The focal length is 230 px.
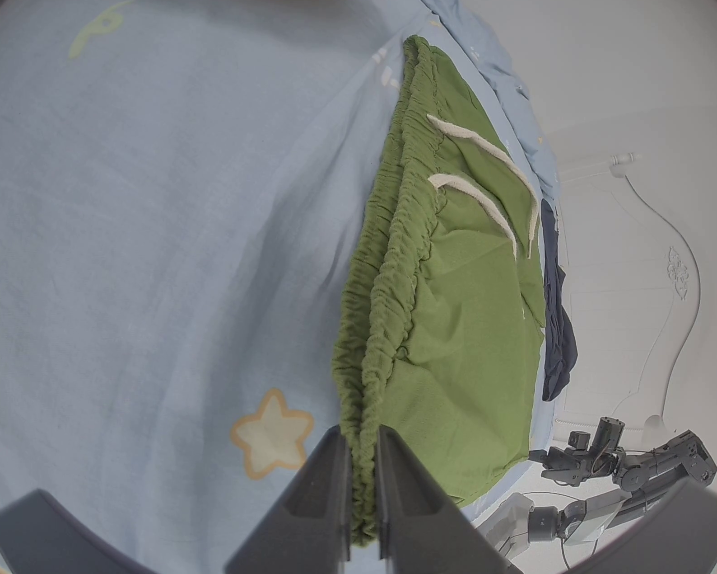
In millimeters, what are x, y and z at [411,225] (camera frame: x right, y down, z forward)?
(24, -29, 107)

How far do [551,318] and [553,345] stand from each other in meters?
0.082

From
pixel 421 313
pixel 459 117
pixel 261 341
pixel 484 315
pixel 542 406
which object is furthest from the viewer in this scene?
pixel 542 406

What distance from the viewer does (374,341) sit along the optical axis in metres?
0.090

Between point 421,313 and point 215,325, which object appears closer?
point 215,325

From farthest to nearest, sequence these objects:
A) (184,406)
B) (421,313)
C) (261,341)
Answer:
1. (421,313)
2. (261,341)
3. (184,406)

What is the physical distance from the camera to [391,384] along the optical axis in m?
0.095

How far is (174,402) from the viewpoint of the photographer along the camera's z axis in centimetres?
5.9

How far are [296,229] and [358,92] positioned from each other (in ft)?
0.351

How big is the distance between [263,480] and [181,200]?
0.113 metres

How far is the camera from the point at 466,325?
0.131 metres

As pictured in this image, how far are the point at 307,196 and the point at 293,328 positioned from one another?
59mm

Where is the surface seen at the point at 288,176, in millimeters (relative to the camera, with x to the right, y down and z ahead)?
(-31, -49, 97)

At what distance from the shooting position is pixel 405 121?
0.452 feet

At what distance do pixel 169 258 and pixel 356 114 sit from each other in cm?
12.7

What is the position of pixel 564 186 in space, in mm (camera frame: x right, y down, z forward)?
(1125, -575, 980)

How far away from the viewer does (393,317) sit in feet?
0.313

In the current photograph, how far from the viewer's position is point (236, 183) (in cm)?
8.3

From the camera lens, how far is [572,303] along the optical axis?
2.551 ft

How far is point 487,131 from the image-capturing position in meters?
0.239

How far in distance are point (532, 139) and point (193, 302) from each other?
910 millimetres

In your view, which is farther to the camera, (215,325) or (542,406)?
(542,406)

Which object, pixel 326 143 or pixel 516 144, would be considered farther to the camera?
pixel 516 144
